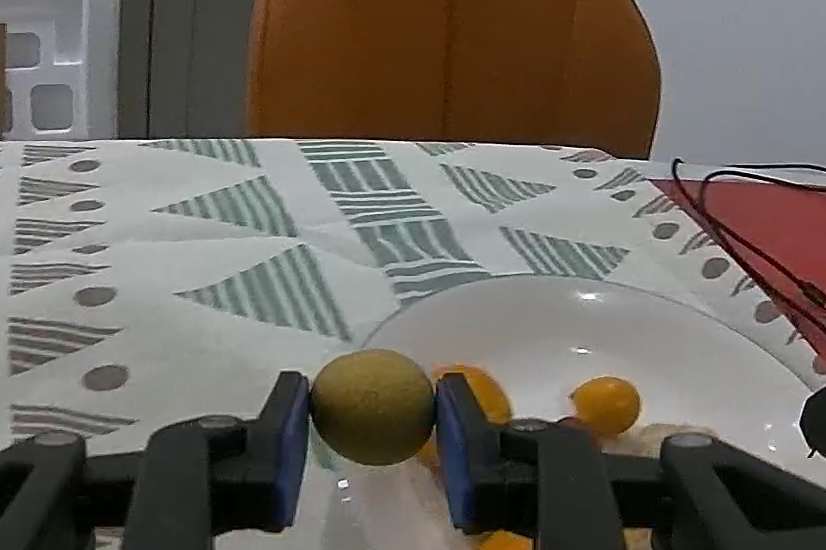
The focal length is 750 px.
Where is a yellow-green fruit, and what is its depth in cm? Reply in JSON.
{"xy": [372, 420], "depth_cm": 13.9}
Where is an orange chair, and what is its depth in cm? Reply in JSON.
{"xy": [450, 18], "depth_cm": 77.5}
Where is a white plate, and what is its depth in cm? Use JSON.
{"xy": [705, 338], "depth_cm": 30.6}
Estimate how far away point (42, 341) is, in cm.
28.4
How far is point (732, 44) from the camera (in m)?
1.058
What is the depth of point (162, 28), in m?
1.588
